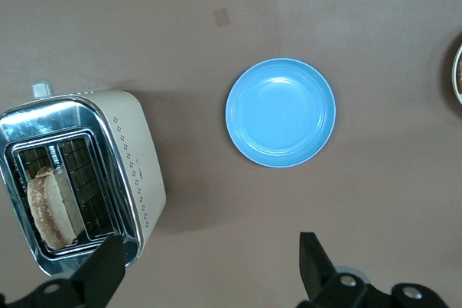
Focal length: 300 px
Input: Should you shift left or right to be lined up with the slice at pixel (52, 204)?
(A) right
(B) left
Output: (B) left
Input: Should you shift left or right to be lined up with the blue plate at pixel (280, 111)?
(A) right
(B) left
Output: (A) right
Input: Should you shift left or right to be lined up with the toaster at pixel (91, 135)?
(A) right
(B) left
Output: (B) left
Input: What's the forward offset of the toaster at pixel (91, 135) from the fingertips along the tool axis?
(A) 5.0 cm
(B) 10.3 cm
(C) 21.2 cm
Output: (C) 21.2 cm
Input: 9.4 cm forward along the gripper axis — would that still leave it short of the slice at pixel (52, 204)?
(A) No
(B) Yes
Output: (B) Yes
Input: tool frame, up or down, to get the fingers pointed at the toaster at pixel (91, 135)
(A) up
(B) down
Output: (A) up
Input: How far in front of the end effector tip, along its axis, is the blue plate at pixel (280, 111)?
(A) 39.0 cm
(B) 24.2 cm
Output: (A) 39.0 cm
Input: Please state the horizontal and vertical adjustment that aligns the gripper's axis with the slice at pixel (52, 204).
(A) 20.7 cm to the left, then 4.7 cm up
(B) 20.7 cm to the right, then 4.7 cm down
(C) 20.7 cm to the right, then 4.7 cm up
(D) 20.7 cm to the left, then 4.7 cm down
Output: (D) 20.7 cm to the left, then 4.7 cm down
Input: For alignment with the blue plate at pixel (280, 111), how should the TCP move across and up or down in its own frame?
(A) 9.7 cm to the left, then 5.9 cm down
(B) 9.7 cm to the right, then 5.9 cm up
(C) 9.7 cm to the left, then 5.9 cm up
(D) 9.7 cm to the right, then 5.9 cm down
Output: (B) 9.7 cm to the right, then 5.9 cm up
